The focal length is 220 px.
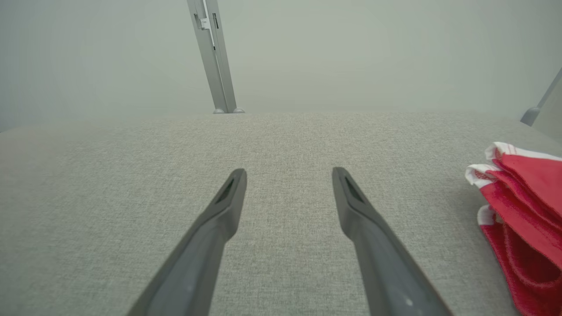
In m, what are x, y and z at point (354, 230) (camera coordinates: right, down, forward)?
(0.027, 0.027, 0.080)

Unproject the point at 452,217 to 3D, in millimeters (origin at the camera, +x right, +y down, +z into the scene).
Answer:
(152, 54, 189)

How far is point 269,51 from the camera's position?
23.42 inches

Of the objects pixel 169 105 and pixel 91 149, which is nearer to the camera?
pixel 91 149

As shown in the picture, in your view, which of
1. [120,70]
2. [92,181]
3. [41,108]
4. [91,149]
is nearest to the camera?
[92,181]

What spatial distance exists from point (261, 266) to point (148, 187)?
154mm

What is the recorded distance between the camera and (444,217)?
18.9 cm

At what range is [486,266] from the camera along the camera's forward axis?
0.15 meters

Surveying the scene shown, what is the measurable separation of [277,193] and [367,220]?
14.7 centimetres

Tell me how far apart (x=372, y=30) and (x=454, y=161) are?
0.45 meters

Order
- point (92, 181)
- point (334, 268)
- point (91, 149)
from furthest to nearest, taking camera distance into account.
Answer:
1. point (91, 149)
2. point (92, 181)
3. point (334, 268)

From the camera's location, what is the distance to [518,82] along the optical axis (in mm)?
590

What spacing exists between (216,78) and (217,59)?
0.06m

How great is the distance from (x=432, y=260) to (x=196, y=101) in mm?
714

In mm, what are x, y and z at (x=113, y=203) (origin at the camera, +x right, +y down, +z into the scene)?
(-171, 48, 216)

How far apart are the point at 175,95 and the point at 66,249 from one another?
0.61 meters

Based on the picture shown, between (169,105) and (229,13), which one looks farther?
(169,105)

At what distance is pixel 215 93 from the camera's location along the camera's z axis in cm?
68.2

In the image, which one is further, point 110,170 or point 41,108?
point 41,108

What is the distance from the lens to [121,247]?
17.8 centimetres

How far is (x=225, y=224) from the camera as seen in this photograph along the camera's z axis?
85 millimetres

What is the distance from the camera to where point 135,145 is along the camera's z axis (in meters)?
0.30

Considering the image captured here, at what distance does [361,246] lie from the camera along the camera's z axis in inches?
2.86
